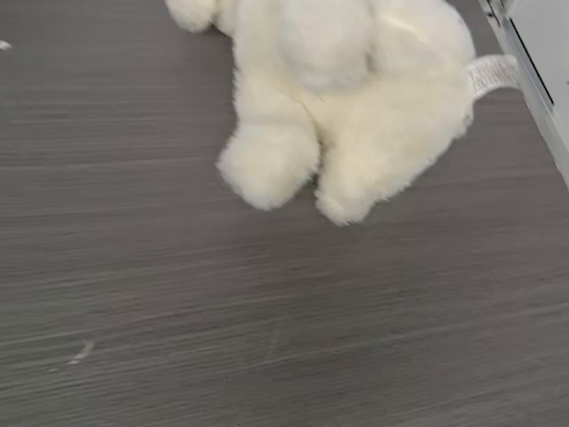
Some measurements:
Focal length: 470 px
Checking: how far is point (235, 287) from point (439, 136) (cm)? Leave out the unit.
=> 14.0
Checking: how far is point (231, 151) from point (401, 291) (cm)? Leave out the unit.
=> 12.7
Checking: how far is point (111, 202) from point (216, 173) (cm)? Leave out the unit.
=> 6.1
For this photo, is point (451, 15) or point (216, 173) closer to the camera?
=> point (451, 15)
